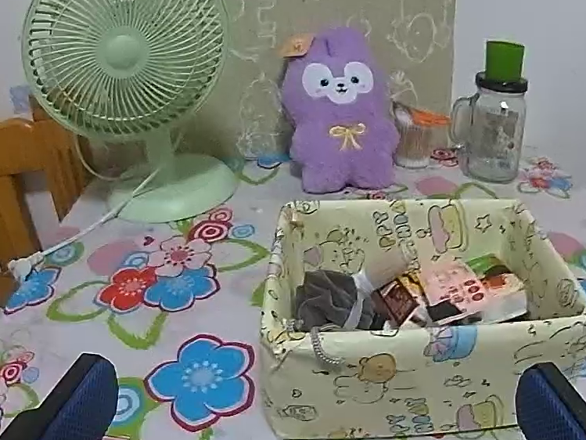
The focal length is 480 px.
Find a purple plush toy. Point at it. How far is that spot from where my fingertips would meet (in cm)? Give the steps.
Where the fingertips would meet: at (312, 346), depth ≈ 13.1 cm
Purple plush toy: at (344, 124), depth ≈ 58.1 cm
Forward = object depth − fingertip depth = 58.1 − 13.1 = 45.0 cm
Right of the fingertips ≈ 3.9 cm
Down from the fingertips ≈ -15.2 cm
Total distance = √(forward² + right² + down²) = √(45.0² + 3.9² + (-15.2)²) = 47.7 cm
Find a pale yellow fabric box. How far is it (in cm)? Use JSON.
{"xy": [426, 391], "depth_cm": 25.5}
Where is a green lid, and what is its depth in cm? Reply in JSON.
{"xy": [504, 60], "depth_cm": 55.3}
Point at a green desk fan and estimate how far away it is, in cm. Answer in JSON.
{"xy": [129, 73], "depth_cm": 42.6}
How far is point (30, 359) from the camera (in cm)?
34.8
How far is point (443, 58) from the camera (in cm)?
67.4
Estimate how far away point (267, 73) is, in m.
0.665
